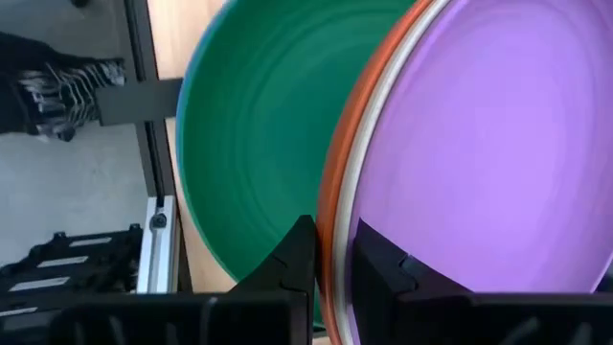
**Question:** Compute the depth of the point at <598, 262> in camera coordinates.
**Answer:** about 18.9 centimetres

**Question:** camera to the point at <438, 121> longer than camera to the green plate near <260, 126>?
**Answer:** no

**Question:** How much depth separates the point at <358, 181> from the point at <110, 136>?
**Answer:** about 12.2 centimetres

**Question:** Along the viewing direction, how far away is the point at <501, 64>?
**Answer:** about 13.7 centimetres

**Question:** Quick one: depth of the point at <529, 107>?
**Answer:** about 15.6 centimetres

**Question:** How far are the green plate near <260, 126> and the point at <501, 64> from each other?
**Answer:** about 13.8 centimetres

**Question:** the depth at the point at <601, 85>?
**Answer:** about 16.1 centimetres

